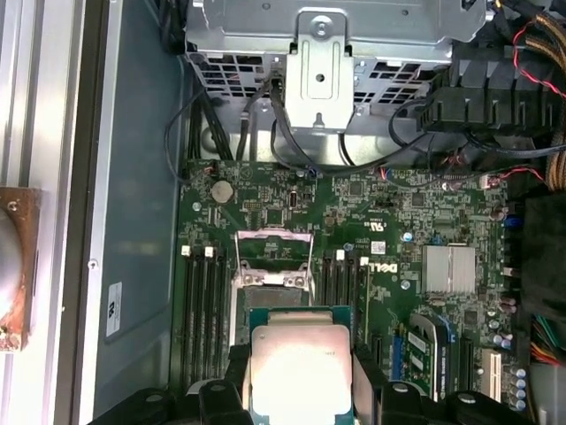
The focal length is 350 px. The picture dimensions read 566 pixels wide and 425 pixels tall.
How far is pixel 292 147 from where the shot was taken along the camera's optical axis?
26.9 cm

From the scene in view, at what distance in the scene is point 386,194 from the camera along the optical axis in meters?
0.326

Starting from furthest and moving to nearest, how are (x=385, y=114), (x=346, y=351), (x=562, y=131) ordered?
(x=385, y=114) > (x=562, y=131) > (x=346, y=351)

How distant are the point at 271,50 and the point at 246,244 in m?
0.163

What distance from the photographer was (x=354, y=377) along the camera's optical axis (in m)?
0.144

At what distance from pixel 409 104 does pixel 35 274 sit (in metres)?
0.391

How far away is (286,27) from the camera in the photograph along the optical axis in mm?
249

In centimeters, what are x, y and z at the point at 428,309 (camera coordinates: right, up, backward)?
(13.5, -8.5, -31.9)

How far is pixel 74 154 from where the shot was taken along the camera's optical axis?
17.5cm

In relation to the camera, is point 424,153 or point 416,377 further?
point 424,153

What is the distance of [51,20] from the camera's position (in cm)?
36.2

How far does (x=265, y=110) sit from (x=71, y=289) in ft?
0.777

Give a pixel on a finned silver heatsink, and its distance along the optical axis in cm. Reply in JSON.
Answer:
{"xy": [448, 268], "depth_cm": 31.2}

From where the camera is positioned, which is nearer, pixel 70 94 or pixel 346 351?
pixel 346 351

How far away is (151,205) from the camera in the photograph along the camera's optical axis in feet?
0.859

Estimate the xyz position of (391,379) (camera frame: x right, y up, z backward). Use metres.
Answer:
(0.099, -0.147, -0.314)

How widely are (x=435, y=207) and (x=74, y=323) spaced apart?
0.295 m

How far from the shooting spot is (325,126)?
247mm
